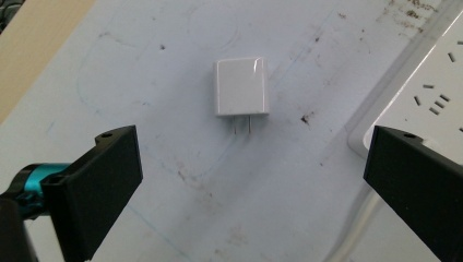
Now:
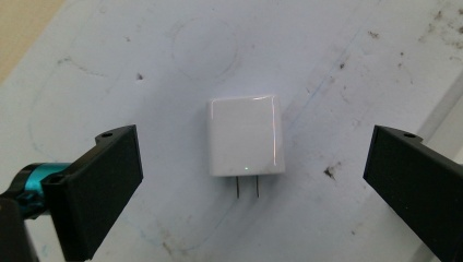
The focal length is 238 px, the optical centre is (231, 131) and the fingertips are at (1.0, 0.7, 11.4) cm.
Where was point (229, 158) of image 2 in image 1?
[229, 102]
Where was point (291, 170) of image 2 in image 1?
[275, 117]
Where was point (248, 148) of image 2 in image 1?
[243, 95]
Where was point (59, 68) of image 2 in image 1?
[100, 40]
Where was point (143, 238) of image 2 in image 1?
[163, 168]
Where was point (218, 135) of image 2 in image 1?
[222, 85]
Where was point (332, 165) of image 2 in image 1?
[307, 114]
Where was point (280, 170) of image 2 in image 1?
[266, 111]
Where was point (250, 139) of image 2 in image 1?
[245, 88]
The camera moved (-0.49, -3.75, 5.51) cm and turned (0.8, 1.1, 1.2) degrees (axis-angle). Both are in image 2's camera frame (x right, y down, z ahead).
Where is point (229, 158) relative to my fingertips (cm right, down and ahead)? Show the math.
Same point in image 1: (229, 102)
Lens distortion: small
Corrected for the turn = (229, 102) rotated by (-0.8, -1.1, -1.2) degrees = (224, 105)
Shift in y = 105 - 158 = -53 px
Pixels from centre = 105 - 131 = -26 px
Depth = (focal length * move down - pixels from centre * move ahead) / shift = (238 * (-3.75) - (-26) * 5.51) / (-53) = (-892.5 - (-143.26)) / (-53) = -749.24 / (-53) = 14.1 cm
Right of the camera = (x - centre x) * depth / focal length = (229 - 231) * 14.1 / 238 = -0.1 cm
Down from the camera = (y - centre y) * depth / focal length = (158 - 131) * 14.1 / 238 = 1.6 cm
Offset = (right, down, depth) - fingertips = (-0.1, 1.6, 14.1) - (1.0, 0.7, 11.4) = (-1.1, 0.9, 2.7) cm
Between the fingers? no
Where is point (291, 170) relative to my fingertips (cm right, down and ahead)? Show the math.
Same point in image 1: (275, 117)
Lens distortion: small
Corrected for the turn = (275, 117) rotated by (-0.8, -1.1, -1.2) degrees = (270, 120)
Shift in y = 120 - 170 = -50 px
Pixels from centre = 120 - 131 = -11 px
Depth = (focal length * move down - pixels from centre * move ahead) / shift = (238 * (-3.75) - (-11) * 5.51) / (-50) = (-892.5 - (-60.61)) / (-50) = -831.89 / (-50) = 16.6 cm
Right of the camera = (x - centre x) * depth / focal length = (291 - 231) * 16.6 / 238 = 4.2 cm
Down from the camera = (y - centre y) * depth / focal length = (170 - 131) * 16.6 / 238 = 2.7 cm
Offset = (right, down, depth) - fingertips = (4.2, 2.7, 16.6) - (1.0, 0.7, 11.4) = (3.2, 2.0, 5.2) cm
Between the fingers? no
